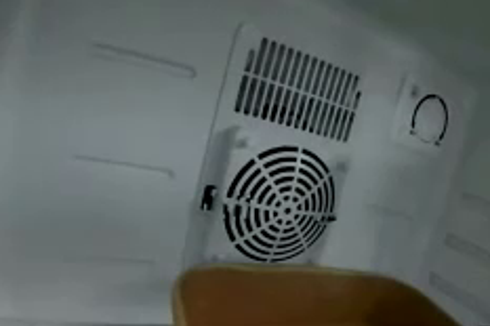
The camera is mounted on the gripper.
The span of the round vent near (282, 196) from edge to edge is 0.076 metres.
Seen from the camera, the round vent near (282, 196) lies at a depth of 0.196 metres.
